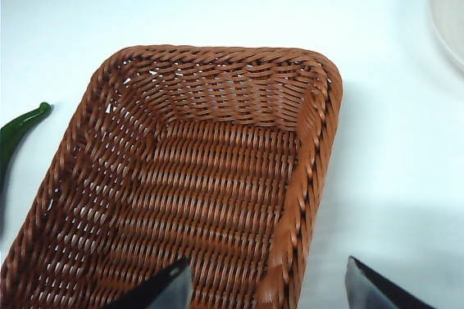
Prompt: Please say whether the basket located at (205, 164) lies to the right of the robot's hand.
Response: no

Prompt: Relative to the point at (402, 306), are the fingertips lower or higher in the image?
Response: higher

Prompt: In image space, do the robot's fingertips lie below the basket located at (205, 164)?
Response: yes

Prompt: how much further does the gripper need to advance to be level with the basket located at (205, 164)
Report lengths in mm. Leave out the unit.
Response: 180

